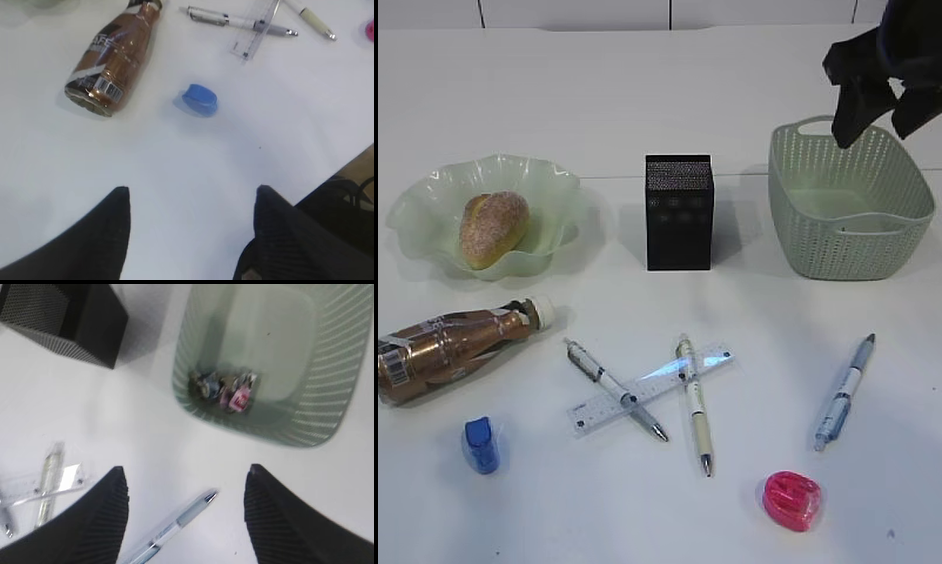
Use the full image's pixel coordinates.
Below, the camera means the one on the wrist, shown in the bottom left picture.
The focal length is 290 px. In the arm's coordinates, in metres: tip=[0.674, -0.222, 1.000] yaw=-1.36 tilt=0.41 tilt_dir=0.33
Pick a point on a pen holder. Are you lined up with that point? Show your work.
Pen holder: pixel (64, 319)
Where the gripper would land: (191, 430)
Gap right in the image ≈ -0.146 m
Gap up in the image ≈ 0.130 m
Image right, in the arm's axes = (cos(yaw), sin(yaw)) = (cos(-1.36), sin(-1.36)) = (0.209, -0.978)
Image up, in the arm's axes = (-sin(yaw), cos(yaw)) = (0.978, 0.209)
Move = gap right × image right + gap up × image up = -0.146 × (0.209, -0.978) + 0.130 × (0.978, 0.209) = (0.097, 0.170) m
Goal = tip + move = (0.674, -0.222) + (0.097, 0.170) = (0.771, -0.052) m
Length of the move = √(0.097² + 0.170²) = 0.196 m
Lined up (within 0.02 m)? 0.196 ≥ 0.02, so no
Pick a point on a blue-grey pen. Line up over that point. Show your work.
Blue-grey pen: pixel (175, 523)
Where the gripper would land: (191, 430)
Gap right in the image ≈ -0.017 m
Gap up in the image ≈ -0.101 m
Image right, in the arm's axes = (cos(yaw), sin(yaw)) = (cos(-1.36), sin(-1.36)) = (0.209, -0.978)
Image up, in the arm's axes = (-sin(yaw), cos(yaw)) = (0.978, 0.209)
Move = gap right × image right + gap up × image up = -0.017 × (0.209, -0.978) + (-0.101) × (0.978, 0.209) = (-0.102, -0.004) m
Goal = tip + move = (0.674, -0.222) + (-0.102, -0.004) = (0.572, -0.226) m
Length of the move = √((-0.102)² + (-0.004)²) = 0.102 m
Lined up to begin with (within 0.02 m)? 0.102 ≥ 0.02, so no
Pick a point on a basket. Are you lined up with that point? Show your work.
Basket: pixel (262, 359)
Where the gripper would land: (191, 430)
Gap right in the image ≈ 0.083 m
Gap up in the image ≈ 0.081 m
Image right, in the arm's axes = (cos(yaw), sin(yaw)) = (cos(-1.36), sin(-1.36)) = (0.209, -0.978)
Image up, in the arm's axes = (-sin(yaw), cos(yaw)) = (0.978, 0.209)
Move = gap right × image right + gap up × image up = 0.083 × (0.209, -0.978) + 0.081 × (0.978, 0.209) = (0.097, -0.064) m
Goal = tip + move = (0.674, -0.222) + (0.097, -0.064) = (0.771, -0.286) m
Length of the move = √(0.097² + (-0.064)²) = 0.116 m
Lined up (within 0.02 m)? 0.116 ≥ 0.02, so no
